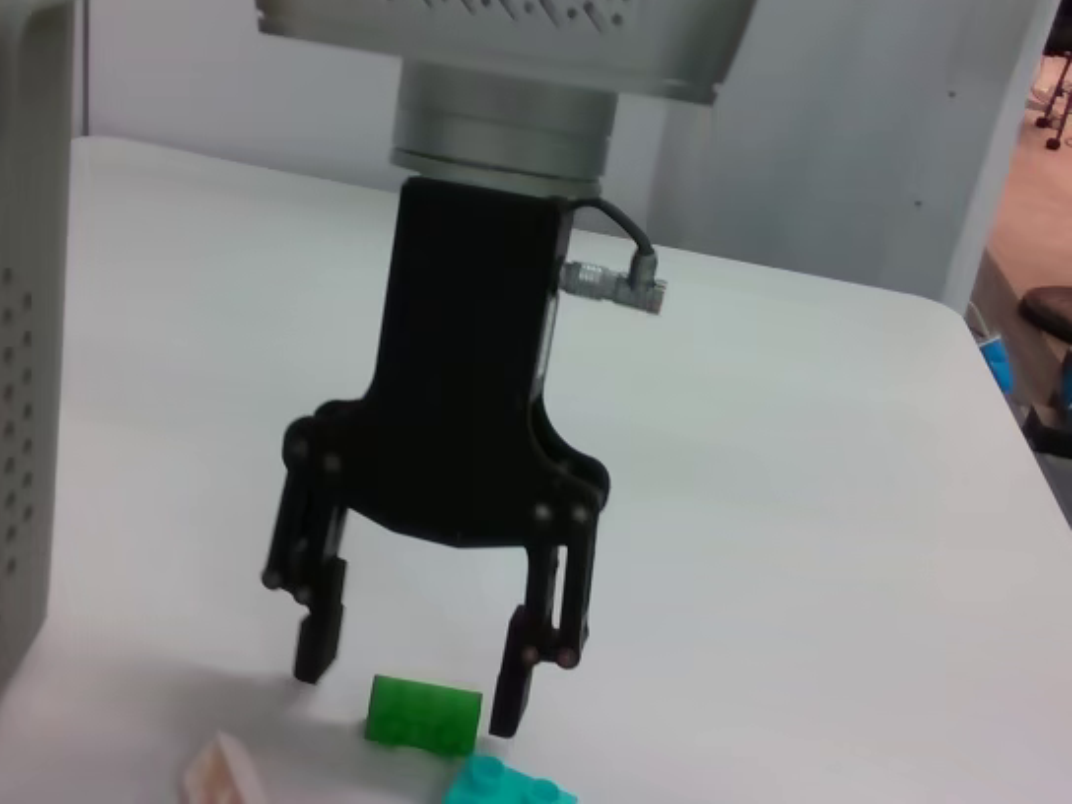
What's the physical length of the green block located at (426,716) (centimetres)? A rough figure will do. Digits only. 3
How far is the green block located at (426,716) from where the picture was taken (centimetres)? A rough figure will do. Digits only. 34
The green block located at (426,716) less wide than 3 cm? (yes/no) Yes.
